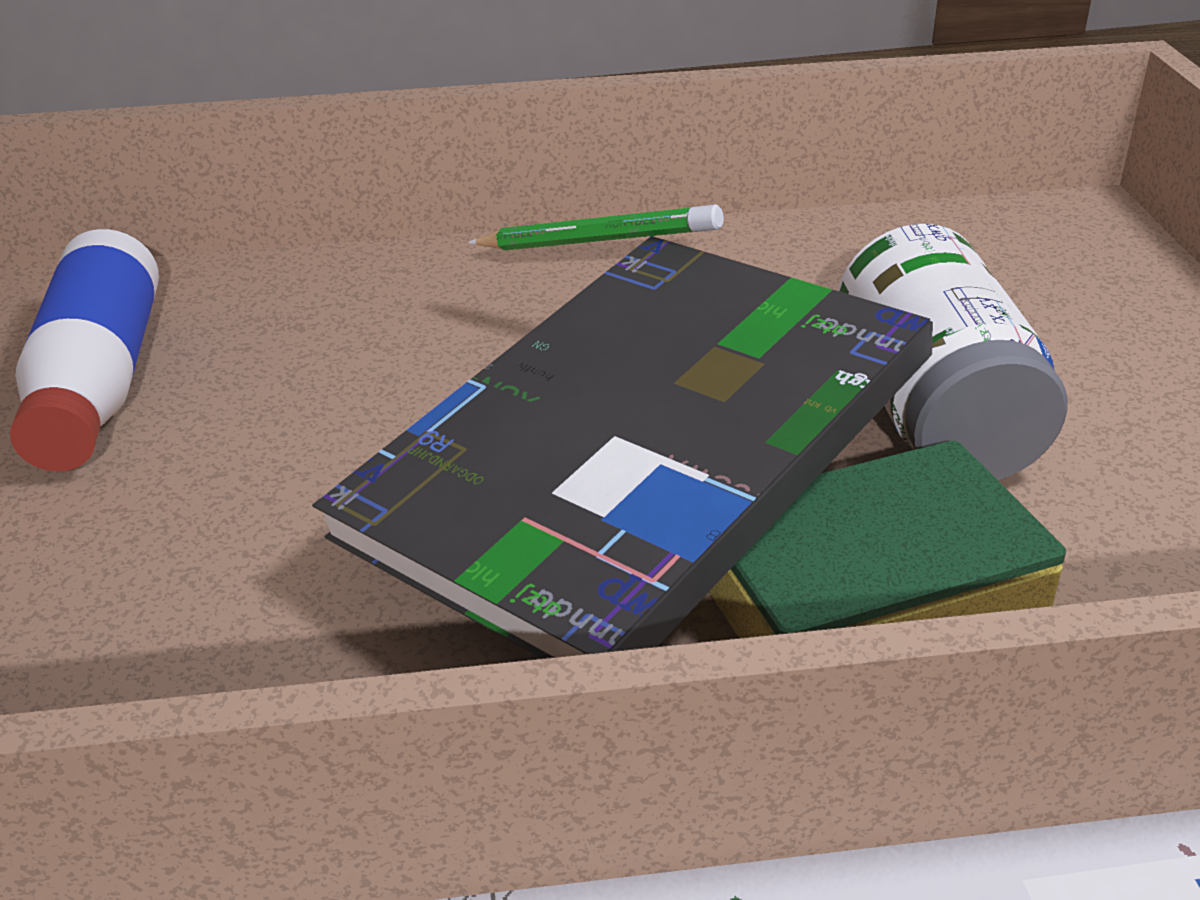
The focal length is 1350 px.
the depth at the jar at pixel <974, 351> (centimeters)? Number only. 47.6
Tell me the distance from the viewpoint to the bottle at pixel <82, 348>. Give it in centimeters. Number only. 52.4
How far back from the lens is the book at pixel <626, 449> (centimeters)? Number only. 44.6
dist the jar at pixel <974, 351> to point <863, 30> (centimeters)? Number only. 269.1
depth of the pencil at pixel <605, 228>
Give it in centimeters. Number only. 55.2
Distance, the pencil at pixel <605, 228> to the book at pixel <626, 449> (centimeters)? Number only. 13.9
